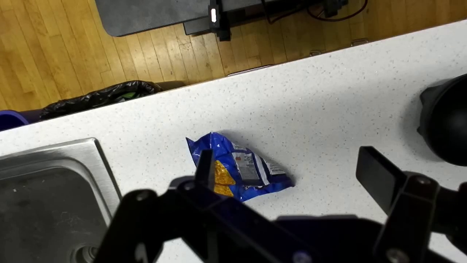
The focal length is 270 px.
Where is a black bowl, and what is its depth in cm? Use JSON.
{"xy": [442, 130], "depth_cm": 37.5}
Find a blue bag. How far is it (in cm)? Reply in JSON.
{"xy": [250, 177], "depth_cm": 36.3}
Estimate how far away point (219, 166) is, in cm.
39.2
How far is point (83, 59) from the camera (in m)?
1.288
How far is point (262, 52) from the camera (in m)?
1.251
